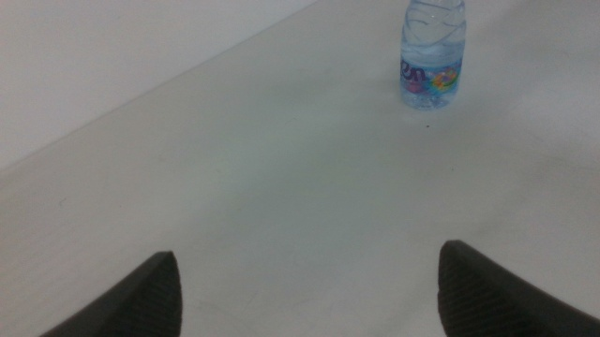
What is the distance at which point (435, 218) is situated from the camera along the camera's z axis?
37.8 centimetres

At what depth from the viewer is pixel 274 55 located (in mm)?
647

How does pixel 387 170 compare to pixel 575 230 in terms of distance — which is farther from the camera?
pixel 387 170

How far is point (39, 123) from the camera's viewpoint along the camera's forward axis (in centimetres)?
54.1

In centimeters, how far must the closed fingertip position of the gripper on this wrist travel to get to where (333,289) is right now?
23.7

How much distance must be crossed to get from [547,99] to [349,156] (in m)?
0.227

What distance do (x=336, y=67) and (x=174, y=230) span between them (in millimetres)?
314

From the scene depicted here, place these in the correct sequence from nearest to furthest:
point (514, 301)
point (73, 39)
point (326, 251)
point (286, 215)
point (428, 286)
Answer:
point (514, 301)
point (428, 286)
point (326, 251)
point (286, 215)
point (73, 39)

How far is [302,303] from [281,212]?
0.101 meters

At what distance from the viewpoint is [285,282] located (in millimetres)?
358

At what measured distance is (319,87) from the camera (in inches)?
22.15

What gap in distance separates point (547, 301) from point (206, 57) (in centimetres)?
62.7

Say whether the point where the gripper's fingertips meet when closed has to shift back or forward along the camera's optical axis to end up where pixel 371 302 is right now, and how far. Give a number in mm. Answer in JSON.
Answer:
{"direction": "forward", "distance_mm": 212}

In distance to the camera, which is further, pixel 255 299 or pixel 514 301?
pixel 255 299

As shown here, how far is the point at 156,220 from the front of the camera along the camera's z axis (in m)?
0.440

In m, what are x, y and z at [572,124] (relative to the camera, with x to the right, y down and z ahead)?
(0.277, -0.044, 0.433)

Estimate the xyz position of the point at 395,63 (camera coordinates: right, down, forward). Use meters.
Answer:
(0.128, -0.141, 0.571)

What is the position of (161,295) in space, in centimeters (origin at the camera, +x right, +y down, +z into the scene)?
(-3.3, 3.1, 10.2)

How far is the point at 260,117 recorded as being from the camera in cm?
53.8

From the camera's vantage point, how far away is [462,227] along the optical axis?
368 millimetres

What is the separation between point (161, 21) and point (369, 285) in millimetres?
447

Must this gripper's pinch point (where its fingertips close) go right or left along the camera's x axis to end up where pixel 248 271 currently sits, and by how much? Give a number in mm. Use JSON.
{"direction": "left", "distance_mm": 48}

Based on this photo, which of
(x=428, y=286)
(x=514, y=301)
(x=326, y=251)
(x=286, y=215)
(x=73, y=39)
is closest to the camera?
(x=514, y=301)

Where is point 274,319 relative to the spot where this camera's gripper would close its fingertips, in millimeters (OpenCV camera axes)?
(-24, 89, 217)

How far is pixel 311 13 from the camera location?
728mm

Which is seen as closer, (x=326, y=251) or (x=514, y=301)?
(x=514, y=301)

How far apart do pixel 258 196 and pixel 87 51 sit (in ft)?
0.985
